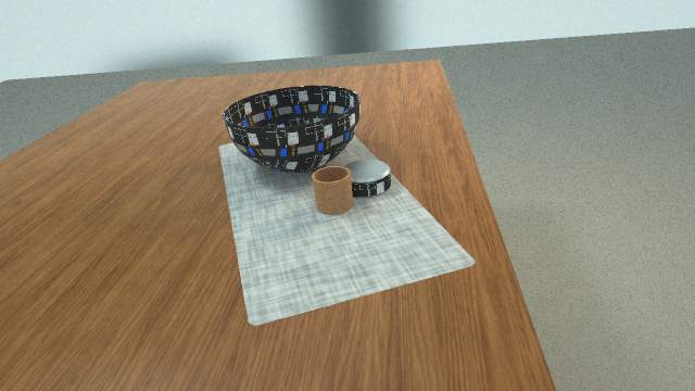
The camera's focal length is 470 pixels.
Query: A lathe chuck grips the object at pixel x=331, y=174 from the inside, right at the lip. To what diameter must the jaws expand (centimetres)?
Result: 5.3
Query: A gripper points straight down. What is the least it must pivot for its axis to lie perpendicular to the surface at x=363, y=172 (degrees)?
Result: 0
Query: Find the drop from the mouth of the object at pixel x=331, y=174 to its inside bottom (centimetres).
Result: 5.2
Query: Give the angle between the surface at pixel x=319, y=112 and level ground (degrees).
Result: 66
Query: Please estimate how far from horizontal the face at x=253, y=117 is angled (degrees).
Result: 73
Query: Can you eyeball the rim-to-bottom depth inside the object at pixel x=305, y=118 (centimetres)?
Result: 11.4
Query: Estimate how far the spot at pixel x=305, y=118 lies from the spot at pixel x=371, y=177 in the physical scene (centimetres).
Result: 30.3
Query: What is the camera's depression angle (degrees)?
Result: 28
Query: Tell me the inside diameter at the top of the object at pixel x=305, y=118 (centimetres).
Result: 24.6
